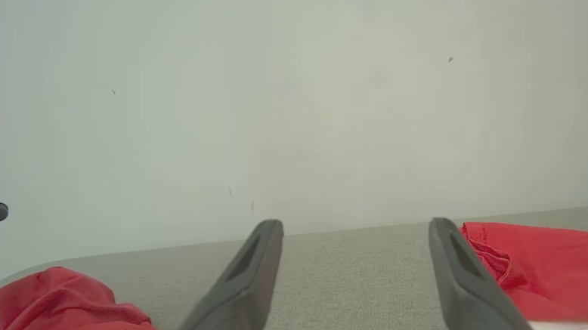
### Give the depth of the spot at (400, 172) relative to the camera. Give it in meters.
It's 0.589 m away.

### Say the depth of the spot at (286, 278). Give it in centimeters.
Estimated at 39.7 cm.

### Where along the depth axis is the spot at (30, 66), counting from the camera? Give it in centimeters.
Roughly 74.0 cm.

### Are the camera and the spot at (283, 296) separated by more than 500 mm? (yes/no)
No.

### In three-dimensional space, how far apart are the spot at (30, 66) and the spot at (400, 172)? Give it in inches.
The distance is about 25.7 in.

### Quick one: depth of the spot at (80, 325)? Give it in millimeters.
The depth is 308 mm.

